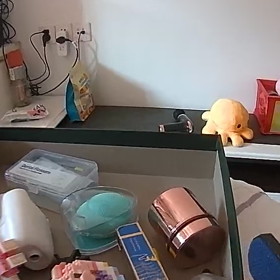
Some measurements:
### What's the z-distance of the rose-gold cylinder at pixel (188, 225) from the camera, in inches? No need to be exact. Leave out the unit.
8

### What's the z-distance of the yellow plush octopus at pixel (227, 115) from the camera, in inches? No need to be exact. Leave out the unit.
39

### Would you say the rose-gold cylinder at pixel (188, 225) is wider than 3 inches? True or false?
false

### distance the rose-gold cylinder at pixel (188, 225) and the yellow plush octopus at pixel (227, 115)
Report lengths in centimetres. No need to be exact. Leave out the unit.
87

